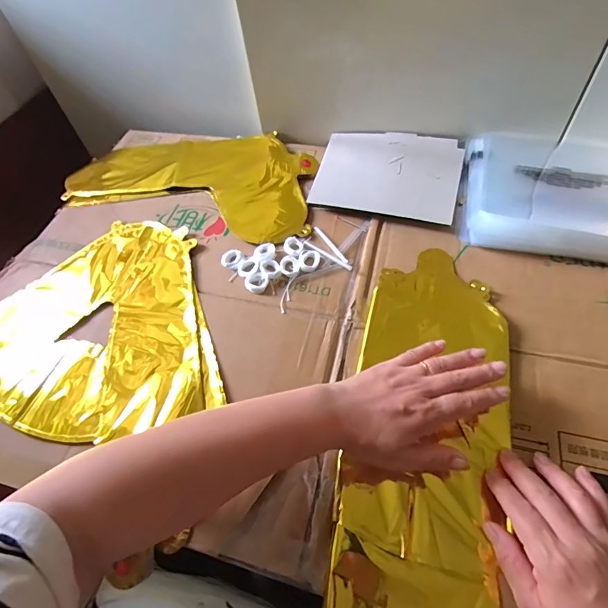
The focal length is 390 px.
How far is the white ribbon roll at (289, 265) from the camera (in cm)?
48.5
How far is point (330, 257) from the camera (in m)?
0.492
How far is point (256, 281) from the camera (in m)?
0.475
